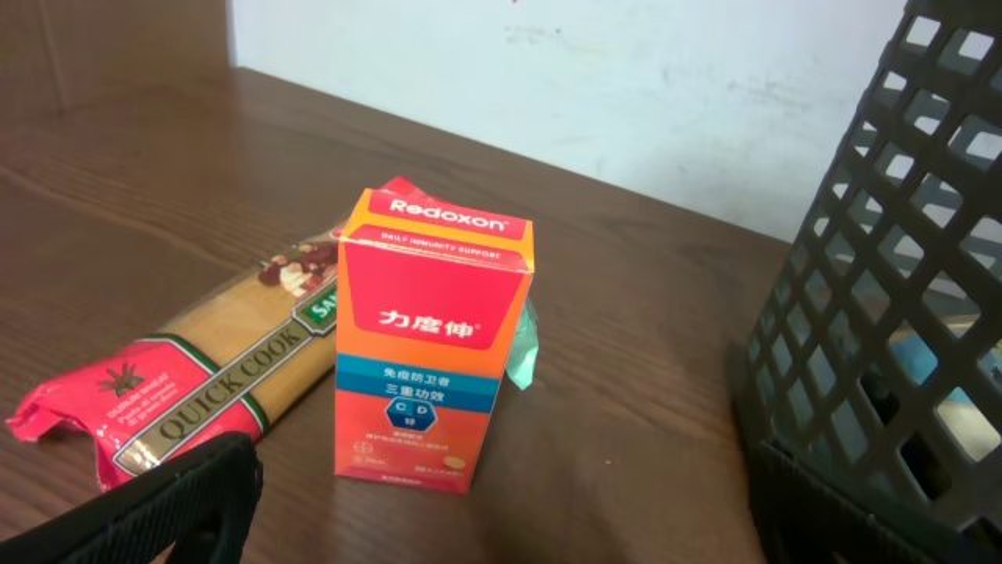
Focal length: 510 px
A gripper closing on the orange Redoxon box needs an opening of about 67 mm.
